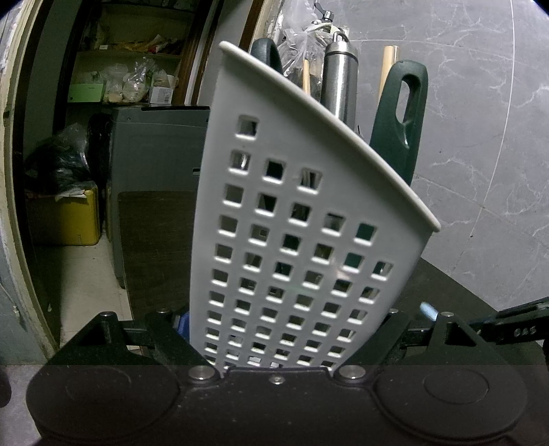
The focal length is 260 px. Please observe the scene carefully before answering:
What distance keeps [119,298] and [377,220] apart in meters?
1.308

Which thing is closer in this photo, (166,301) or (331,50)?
(331,50)

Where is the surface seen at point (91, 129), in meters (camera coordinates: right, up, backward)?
(-1.250, 0.733, -1.197)

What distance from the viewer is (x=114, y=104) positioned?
132.9cm

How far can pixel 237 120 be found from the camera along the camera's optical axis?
0.207ft

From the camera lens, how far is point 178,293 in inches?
8.59

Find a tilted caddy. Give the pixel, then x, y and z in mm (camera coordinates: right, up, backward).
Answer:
(295, 233), at (3, 2, -75)

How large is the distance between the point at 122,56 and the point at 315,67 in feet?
5.727

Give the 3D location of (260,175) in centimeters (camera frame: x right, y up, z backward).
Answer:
(-0.7, 1.8, -6.9)

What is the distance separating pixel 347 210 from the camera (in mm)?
69

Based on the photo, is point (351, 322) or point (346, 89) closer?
point (351, 322)

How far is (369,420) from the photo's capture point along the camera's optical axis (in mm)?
43

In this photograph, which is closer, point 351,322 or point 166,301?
point 351,322

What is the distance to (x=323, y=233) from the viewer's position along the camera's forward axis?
0.074 meters

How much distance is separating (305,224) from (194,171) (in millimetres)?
1113

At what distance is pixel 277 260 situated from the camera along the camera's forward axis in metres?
0.079

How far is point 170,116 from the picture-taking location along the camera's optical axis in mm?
876

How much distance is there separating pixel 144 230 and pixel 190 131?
0.830 metres
